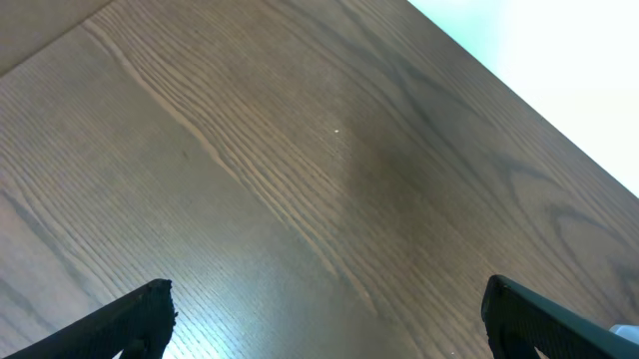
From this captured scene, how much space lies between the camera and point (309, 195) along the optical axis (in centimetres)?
38.8

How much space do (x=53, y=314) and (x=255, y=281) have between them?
0.680 feet

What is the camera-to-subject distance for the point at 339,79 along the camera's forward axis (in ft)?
1.40

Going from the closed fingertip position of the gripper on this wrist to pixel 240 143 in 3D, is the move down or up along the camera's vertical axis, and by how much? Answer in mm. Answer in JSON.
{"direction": "up", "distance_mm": 79}

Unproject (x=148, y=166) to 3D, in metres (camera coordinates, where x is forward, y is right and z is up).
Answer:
(0.377, -0.203, 0.017)

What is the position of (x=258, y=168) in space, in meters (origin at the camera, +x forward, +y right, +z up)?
(0.390, -0.076, 0.015)

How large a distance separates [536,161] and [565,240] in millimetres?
107

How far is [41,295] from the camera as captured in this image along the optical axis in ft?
1.10

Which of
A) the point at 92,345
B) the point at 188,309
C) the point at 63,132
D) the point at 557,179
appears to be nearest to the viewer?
the point at 92,345

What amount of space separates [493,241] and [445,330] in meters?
0.12

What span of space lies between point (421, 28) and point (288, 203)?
313 mm

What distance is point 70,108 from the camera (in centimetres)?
38.3

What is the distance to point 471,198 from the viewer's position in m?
0.41

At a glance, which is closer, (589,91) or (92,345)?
(92,345)

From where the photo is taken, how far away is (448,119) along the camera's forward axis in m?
0.43

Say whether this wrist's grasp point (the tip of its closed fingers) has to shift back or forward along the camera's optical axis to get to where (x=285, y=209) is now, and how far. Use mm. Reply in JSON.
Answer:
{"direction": "forward", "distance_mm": 286}

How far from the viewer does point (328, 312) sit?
0.36 meters

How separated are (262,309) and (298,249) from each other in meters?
0.07

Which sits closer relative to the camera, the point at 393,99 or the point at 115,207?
the point at 115,207

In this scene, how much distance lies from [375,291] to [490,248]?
0.15 metres

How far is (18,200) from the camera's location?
1.161ft

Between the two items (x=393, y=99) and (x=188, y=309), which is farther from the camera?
(x=393, y=99)

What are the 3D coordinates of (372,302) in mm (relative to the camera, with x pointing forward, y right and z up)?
(367, 58, -139)

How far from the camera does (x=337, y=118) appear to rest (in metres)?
0.41

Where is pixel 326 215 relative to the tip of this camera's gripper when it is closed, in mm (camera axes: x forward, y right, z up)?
(289, 7, -9)

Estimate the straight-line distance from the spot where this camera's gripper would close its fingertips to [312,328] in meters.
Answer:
0.29

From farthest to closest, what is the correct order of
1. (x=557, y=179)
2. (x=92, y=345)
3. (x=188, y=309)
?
(x=557, y=179) > (x=188, y=309) > (x=92, y=345)
